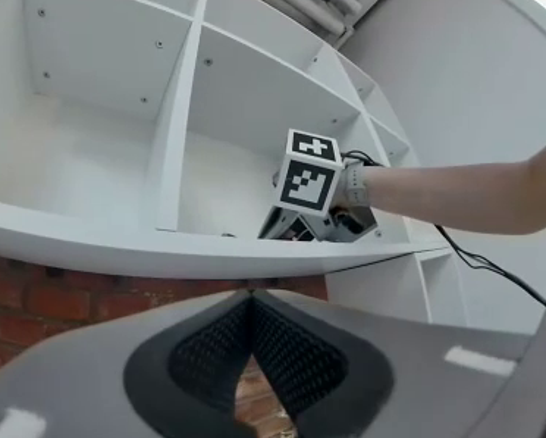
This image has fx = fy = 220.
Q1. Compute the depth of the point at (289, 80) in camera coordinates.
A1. 0.358m

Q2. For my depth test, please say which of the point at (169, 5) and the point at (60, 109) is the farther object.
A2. the point at (169, 5)

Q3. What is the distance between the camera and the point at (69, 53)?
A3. 0.211m

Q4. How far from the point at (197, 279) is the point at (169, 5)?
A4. 0.674m

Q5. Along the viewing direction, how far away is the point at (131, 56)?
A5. 0.254m

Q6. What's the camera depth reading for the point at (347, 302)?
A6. 0.481m

